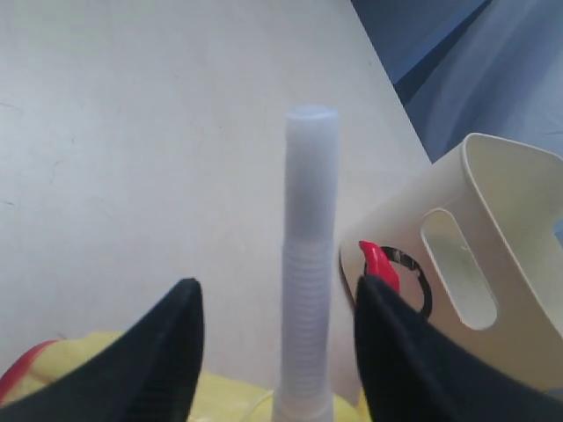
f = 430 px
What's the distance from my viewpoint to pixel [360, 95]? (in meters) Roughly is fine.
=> 0.58
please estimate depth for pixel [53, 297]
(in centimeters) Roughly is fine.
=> 24
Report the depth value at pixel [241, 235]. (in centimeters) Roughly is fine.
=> 34
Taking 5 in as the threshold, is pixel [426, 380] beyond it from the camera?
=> no
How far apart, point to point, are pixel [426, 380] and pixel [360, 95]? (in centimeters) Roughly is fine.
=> 54
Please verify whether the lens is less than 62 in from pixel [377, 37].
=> yes
